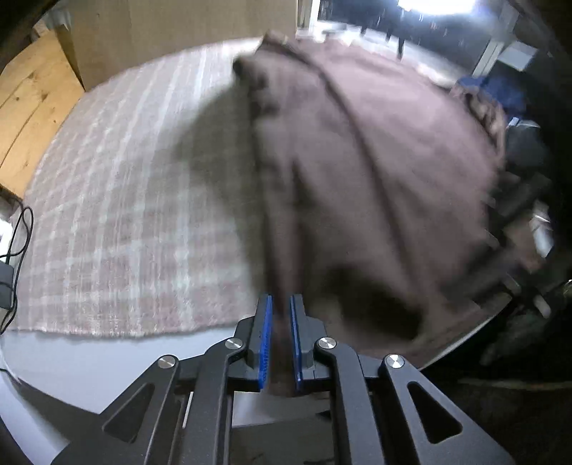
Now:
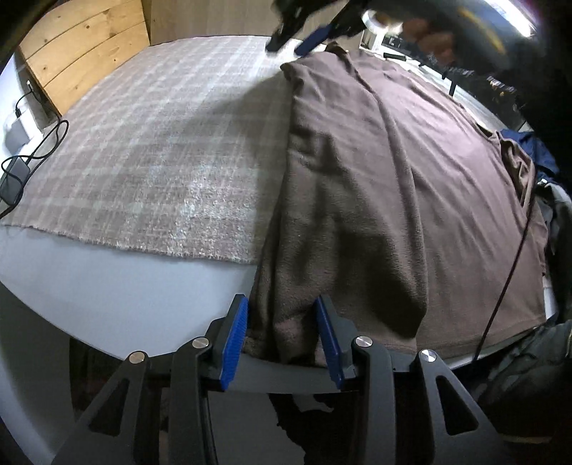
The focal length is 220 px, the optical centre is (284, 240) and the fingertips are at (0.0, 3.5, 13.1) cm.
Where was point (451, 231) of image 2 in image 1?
[436, 217]
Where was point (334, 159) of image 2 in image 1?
[308, 187]
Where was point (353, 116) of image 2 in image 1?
[314, 123]
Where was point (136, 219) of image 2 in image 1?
[139, 303]
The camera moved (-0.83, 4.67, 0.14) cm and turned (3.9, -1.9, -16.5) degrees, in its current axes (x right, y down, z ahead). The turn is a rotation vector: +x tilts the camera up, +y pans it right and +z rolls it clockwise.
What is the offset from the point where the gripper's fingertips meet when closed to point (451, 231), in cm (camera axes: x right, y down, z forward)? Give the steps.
In image 1: (436, 217)
Lens distortion: too large to triangulate
Depth ~ 17.7 cm
Right of the camera ~ 17.0 cm
Down from the camera ~ -0.9 cm
Offset = (right, down, depth) - fingertips = (17.0, -0.9, 17.7) - (0.0, 3.5, 13.1) = (17.0, -4.4, 4.6) cm
Between the fingers? no
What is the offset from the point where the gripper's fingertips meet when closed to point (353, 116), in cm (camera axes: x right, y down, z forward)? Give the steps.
In image 1: (314, 123)
Lens distortion: too large to triangulate
Depth ~ 20.5 cm
Right of the camera ~ 7.5 cm
Down from the camera ~ -13.5 cm
Offset = (right, down, depth) - fingertips = (7.5, -13.5, 20.5) - (0.0, 3.5, 13.1) = (7.5, -17.0, 7.4) cm
Between the fingers? no
